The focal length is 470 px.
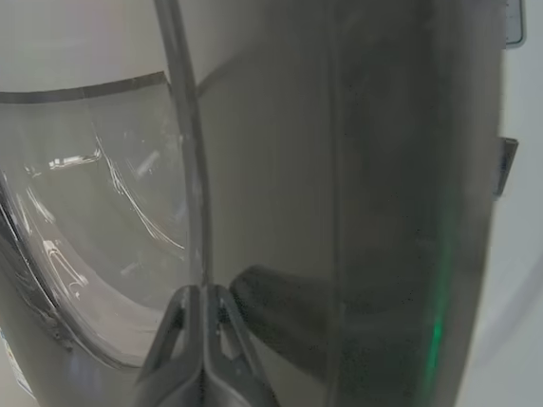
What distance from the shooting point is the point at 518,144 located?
6.49 inches

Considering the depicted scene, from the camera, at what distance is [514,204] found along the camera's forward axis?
17.0 cm

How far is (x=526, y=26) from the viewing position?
0.152m

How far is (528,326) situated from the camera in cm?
17.0

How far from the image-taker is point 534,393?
0.578ft

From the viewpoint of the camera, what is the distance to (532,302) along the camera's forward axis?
0.551 ft

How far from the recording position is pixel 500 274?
17.9 cm

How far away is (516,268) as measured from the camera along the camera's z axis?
17.3cm
